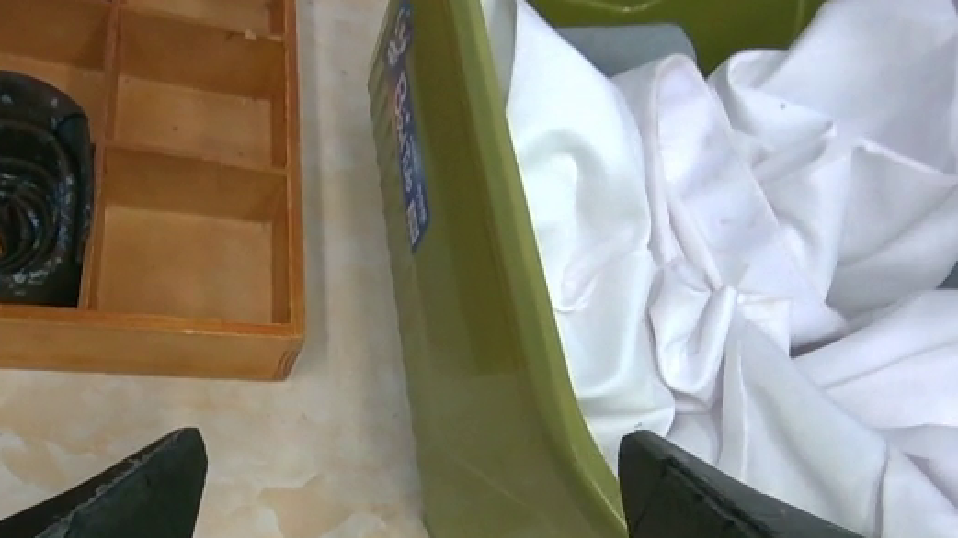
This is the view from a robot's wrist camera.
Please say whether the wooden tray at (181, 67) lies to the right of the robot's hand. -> Nope.
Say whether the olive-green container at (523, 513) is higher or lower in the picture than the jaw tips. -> In the picture, the olive-green container at (523, 513) appears lower than the jaw tips.
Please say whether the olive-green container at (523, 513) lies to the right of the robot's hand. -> Yep.
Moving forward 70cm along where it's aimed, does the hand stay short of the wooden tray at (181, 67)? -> Nope.
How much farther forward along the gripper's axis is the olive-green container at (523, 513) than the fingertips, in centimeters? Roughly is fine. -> 3cm more.
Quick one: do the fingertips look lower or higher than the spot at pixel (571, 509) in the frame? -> In the frame, the fingertips appear higher than the spot at pixel (571, 509).
